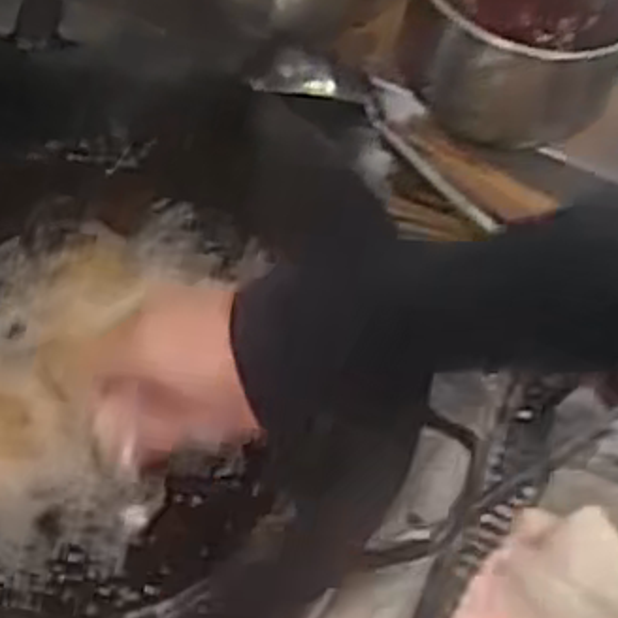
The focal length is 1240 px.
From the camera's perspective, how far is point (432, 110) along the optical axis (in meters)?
0.969

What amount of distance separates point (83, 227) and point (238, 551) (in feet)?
0.859

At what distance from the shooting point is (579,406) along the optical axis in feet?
2.901

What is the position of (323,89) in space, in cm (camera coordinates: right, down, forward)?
(1.1, -16.5, 93.0)

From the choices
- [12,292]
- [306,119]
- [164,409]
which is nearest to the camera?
[164,409]

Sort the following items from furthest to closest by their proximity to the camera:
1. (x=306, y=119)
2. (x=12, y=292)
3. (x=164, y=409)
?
(x=306, y=119)
(x=12, y=292)
(x=164, y=409)

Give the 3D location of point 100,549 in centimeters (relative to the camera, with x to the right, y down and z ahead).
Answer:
(-12.5, 14.4, 75.3)

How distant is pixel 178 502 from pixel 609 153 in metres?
0.448

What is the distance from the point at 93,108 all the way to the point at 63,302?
0.141 metres

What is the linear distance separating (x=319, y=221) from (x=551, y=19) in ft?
0.794

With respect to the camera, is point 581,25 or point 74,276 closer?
point 74,276

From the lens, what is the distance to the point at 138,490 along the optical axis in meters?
0.763

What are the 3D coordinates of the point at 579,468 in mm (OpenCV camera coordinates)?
(177, 104, 842)

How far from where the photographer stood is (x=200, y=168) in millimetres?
875

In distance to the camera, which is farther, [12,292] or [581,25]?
[581,25]

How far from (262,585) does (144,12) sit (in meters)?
0.544

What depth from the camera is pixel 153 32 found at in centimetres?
108.3

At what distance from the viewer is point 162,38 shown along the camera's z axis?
1.093 metres

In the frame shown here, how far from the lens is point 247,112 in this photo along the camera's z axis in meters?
0.871

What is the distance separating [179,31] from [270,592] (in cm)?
54.3

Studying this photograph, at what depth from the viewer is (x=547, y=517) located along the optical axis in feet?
2.632

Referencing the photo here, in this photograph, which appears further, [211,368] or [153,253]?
[153,253]

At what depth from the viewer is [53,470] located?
768 millimetres
